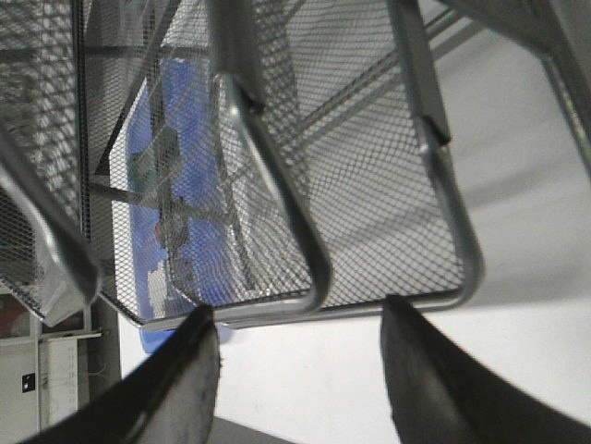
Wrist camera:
- Which is more close to camera, the surface at (x=376, y=377) or the surface at (x=191, y=416)? Reply in plain English.
- Of the surface at (x=376, y=377) and the surface at (x=191, y=416), the camera is closer to the surface at (x=191, y=416).
- Which is more close to camera, the surface at (x=270, y=398) or the surface at (x=185, y=337)? Reply in plain English.
- Of the surface at (x=270, y=398) and the surface at (x=185, y=337), the camera is closer to the surface at (x=185, y=337).
- Which is more close to camera, the surface at (x=340, y=423) or the surface at (x=467, y=423)? Reply in plain English.
- Of the surface at (x=340, y=423) and the surface at (x=467, y=423), the camera is closer to the surface at (x=467, y=423).
- Not the pixel distance, the real one: how far is the surface at (x=20, y=132) from the surface at (x=376, y=377)? I need it in centimetres. Round it. Reply in plain English.
- As the crow flies, the surface at (x=20, y=132) to the surface at (x=376, y=377) is 27 cm.
- Need depth of the surface at (x=20, y=132) from the camera. I need it in centimetres. Round it. Reply in plain English.
- The surface at (x=20, y=132) has a depth from the camera of 30 cm.
- Not the pixel distance, the real one: how far is the surface at (x=340, y=423) from the surface at (x=467, y=423)? I need it in centimetres. Round it. Reply in plain English.
- Measured point to point, the surface at (x=340, y=423) and the surface at (x=467, y=423) are 24 cm apart.
